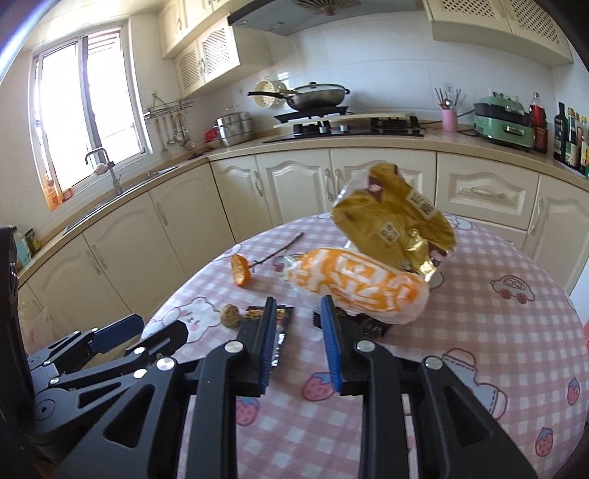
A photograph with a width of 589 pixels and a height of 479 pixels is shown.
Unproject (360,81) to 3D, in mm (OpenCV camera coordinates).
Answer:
(368, -949, 1008)

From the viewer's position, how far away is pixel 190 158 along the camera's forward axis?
55.27 inches

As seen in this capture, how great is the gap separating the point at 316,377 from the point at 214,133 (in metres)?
1.862

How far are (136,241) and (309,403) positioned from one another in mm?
1173

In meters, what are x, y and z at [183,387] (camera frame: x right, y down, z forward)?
(-0.041, 0.051, 0.064)

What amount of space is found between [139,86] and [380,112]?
1740mm

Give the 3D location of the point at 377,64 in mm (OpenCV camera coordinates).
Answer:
(448, -1011, 892)

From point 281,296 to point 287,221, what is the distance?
916mm

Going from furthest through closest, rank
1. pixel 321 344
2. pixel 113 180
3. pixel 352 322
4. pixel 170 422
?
pixel 113 180, pixel 321 344, pixel 352 322, pixel 170 422

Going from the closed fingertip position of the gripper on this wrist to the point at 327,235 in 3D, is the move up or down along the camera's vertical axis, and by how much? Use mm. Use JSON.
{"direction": "up", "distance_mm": 53}

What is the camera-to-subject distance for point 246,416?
14.2 centimetres

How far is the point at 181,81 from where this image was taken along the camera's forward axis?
1.314 metres

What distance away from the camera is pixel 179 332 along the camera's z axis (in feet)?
0.438

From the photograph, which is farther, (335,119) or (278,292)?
(335,119)

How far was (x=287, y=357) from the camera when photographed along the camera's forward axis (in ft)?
0.625

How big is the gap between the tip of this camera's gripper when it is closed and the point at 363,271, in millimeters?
66

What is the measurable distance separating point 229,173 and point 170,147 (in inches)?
30.87

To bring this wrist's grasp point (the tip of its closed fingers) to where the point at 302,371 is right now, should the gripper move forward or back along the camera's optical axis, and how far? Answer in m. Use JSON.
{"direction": "forward", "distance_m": 0.046}

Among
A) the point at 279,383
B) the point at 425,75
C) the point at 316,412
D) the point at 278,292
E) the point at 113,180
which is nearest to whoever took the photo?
the point at 316,412

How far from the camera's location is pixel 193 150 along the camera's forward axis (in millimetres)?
1627

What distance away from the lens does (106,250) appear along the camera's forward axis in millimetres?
816

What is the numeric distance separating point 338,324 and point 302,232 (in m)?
0.285

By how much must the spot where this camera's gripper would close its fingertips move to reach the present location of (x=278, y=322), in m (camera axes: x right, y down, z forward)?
(-0.020, 0.042, 0.096)

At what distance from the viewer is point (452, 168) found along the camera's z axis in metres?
0.576

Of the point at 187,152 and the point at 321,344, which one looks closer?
the point at 321,344

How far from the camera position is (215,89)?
1463mm

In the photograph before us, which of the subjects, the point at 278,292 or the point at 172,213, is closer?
the point at 278,292
